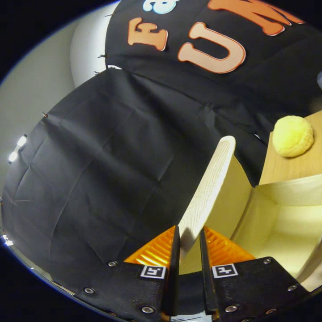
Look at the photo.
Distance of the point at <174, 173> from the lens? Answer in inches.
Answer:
29.3 in
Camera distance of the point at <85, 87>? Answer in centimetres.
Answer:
85.9 cm
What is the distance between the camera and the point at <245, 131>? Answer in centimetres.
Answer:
81.0 cm
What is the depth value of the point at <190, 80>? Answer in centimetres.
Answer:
75.5 cm
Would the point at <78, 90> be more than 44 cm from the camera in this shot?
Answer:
yes
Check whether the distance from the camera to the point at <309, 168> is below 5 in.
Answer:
no
